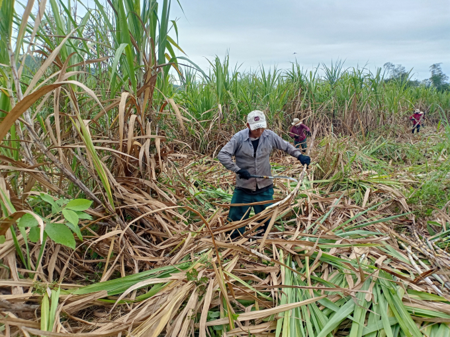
Input: If you stretched a string from the man in gray jacket at pixel (255, 164) straight to the machete at pixel (274, 177), how long would it be?
Output: 0.24 m
Input: Say whether the machete at pixel (274, 177) is located less than 2 m from the camera that shot this. Return a boolean.
Output: False
Input: Report the point-to-point distance between the point at (244, 156) and the dark green pant at pixel (243, 209).
Output: 0.57 m
Input: What's the z-distance of the dark green pant at pixel (243, 209) from the camera?
Output: 3.28 m
Input: Compute the depth of the broad green leaf at pixel (60, 234) in camera coordinates.
Output: 1.59 m
